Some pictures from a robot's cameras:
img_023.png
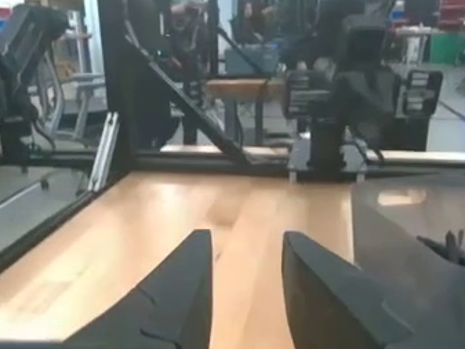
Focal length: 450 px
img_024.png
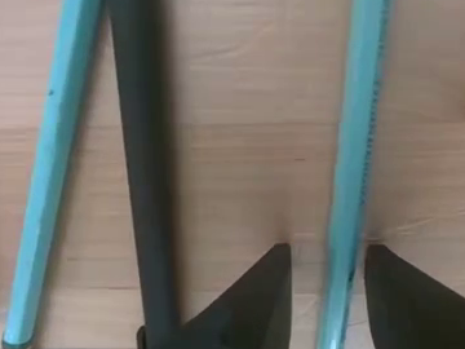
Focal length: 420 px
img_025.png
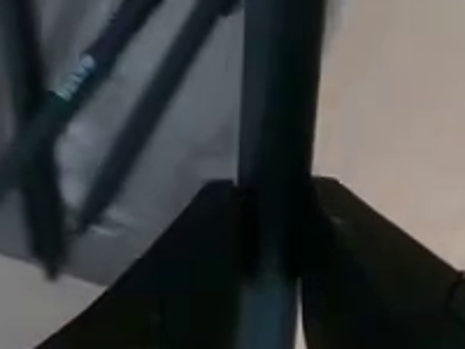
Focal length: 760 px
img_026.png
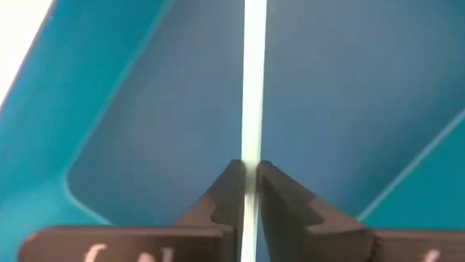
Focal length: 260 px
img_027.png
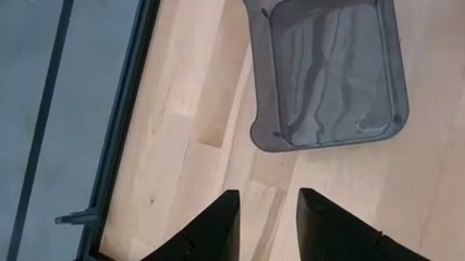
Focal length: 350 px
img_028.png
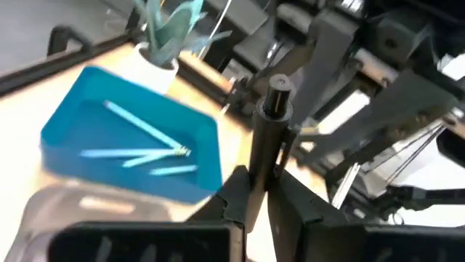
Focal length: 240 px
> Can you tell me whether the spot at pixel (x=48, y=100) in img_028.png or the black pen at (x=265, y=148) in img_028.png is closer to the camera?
black pen at (x=265, y=148) in img_028.png
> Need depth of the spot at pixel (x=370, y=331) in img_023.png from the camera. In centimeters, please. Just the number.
6.3
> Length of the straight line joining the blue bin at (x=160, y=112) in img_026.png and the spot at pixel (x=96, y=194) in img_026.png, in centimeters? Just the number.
7.1
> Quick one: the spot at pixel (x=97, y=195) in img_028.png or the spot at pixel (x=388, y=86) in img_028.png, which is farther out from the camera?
spot at pixel (x=97, y=195) in img_028.png
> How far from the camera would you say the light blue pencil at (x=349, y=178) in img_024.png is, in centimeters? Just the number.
8.9
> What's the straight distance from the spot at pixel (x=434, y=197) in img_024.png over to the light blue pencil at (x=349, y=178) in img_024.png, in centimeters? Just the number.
2.0
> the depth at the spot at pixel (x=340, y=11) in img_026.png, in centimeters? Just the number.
14.1
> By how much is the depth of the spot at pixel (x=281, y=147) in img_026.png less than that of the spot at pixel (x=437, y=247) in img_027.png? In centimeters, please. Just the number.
17.5
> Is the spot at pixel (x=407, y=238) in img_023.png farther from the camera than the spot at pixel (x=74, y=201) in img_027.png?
No.
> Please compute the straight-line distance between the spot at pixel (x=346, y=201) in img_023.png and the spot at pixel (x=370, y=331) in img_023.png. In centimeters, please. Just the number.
61.6
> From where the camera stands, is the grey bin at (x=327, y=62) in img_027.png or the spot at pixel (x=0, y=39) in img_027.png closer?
grey bin at (x=327, y=62) in img_027.png
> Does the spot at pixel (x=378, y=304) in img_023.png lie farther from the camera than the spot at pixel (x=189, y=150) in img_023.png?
No.
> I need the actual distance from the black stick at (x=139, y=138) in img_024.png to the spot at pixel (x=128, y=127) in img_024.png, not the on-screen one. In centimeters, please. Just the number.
0.4
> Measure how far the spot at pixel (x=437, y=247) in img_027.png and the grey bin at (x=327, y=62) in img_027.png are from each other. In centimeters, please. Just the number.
22.0
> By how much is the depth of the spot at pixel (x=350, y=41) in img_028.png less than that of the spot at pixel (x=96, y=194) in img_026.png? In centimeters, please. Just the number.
2.8
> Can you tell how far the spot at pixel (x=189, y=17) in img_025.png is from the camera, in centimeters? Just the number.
26.7
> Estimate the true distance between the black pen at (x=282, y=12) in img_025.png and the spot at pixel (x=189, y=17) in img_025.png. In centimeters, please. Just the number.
17.8
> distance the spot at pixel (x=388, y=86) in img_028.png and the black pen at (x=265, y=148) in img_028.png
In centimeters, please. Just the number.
10.1
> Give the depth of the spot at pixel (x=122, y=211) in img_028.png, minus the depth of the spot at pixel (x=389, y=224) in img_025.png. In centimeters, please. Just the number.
19.9
